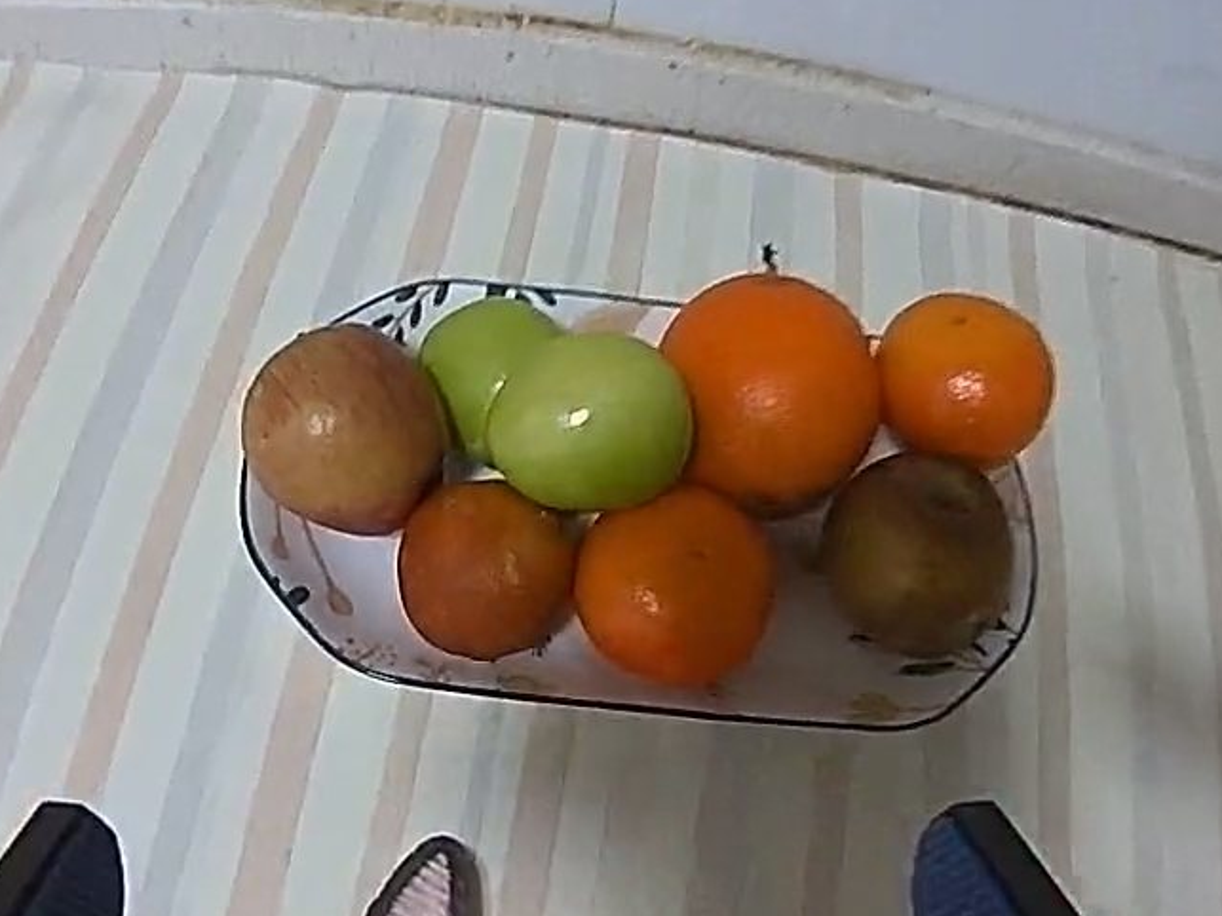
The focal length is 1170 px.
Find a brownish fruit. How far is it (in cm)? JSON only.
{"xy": [920, 550], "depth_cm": 34.2}
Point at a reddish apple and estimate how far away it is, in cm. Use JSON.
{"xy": [344, 426], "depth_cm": 34.0}
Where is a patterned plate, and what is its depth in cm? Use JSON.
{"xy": [947, 683], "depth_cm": 36.1}
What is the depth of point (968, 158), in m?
0.487
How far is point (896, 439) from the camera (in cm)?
38.0
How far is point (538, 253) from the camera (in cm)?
46.7
